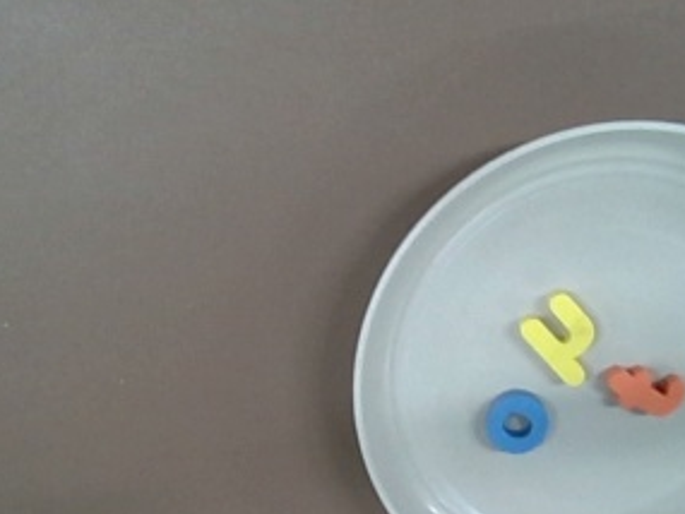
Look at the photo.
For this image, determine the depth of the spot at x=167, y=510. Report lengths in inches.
That's 15.4 inches.

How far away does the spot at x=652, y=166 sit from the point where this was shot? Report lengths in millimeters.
Somewhere near 341 millimeters.

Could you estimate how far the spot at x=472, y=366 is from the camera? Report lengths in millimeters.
I'd estimate 364 millimeters.

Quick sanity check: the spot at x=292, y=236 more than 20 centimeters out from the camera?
yes

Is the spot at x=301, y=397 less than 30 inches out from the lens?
yes

